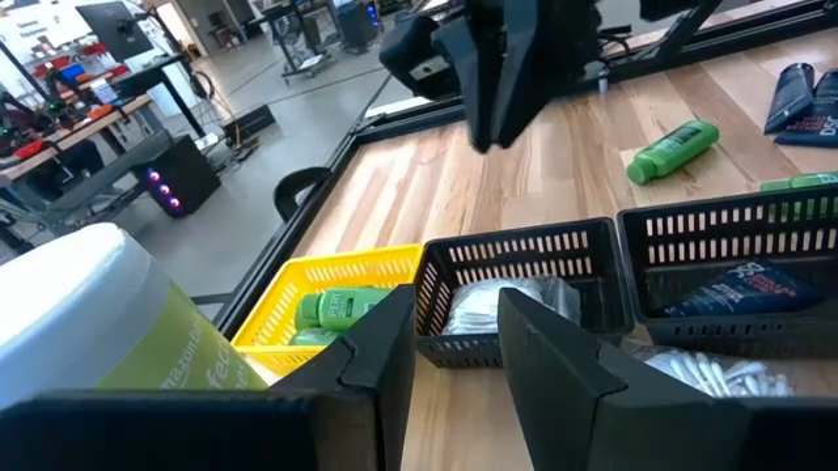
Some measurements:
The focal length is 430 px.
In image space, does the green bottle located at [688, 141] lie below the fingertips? no
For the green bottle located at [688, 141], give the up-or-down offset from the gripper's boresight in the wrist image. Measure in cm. 0.4 cm up
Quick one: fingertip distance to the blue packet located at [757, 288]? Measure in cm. 26.8 cm
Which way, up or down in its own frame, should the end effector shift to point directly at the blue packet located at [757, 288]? down
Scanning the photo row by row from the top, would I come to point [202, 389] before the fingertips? no
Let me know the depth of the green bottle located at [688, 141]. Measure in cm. 41.8 cm
